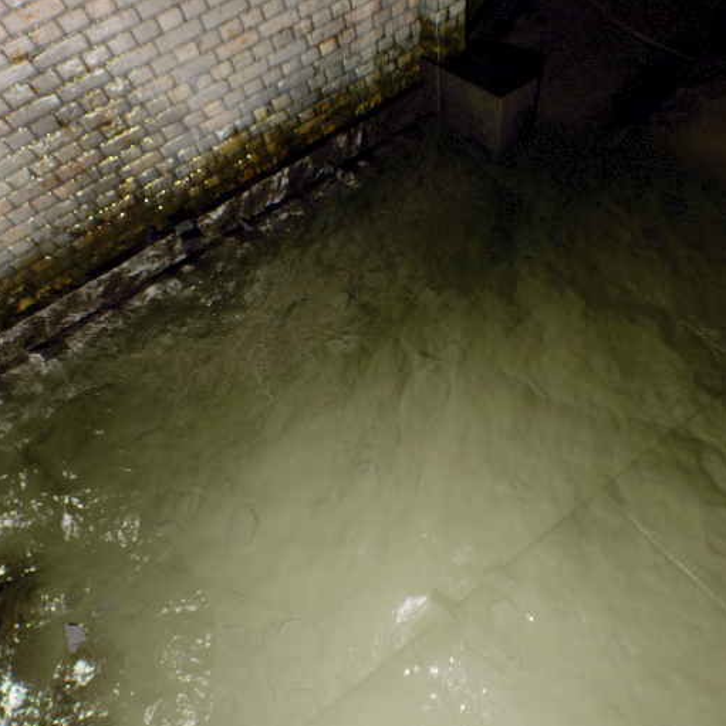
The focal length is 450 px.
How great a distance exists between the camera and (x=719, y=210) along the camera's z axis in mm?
2988

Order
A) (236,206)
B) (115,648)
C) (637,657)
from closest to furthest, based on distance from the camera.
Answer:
(637,657) → (115,648) → (236,206)

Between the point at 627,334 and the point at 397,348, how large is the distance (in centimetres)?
154

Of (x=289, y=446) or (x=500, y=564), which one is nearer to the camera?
(x=500, y=564)

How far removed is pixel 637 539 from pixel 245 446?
2374 mm

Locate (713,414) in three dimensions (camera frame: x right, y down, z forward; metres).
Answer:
(1.96, 0.28, 2.58)

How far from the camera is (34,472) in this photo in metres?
2.96

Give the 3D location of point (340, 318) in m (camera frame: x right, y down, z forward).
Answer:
(-0.17, -0.33, 3.34)

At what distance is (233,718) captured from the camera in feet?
8.06

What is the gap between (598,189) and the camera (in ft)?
11.2

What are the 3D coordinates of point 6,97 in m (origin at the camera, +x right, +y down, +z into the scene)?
(-1.94, -1.45, 2.37)

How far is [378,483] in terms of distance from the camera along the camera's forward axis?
2.89m

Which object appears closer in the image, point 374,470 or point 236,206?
point 374,470

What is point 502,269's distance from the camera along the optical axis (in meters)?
3.43

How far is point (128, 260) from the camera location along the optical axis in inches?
131

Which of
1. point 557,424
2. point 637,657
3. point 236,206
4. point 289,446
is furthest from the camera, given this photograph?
point 236,206

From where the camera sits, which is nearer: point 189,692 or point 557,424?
point 189,692

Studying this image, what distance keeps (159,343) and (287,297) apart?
3.36 feet

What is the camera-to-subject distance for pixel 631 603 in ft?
7.32

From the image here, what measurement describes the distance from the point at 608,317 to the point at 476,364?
0.96 metres

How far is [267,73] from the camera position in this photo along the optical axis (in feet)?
9.90

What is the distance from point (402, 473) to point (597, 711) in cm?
139

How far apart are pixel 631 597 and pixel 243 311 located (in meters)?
2.95
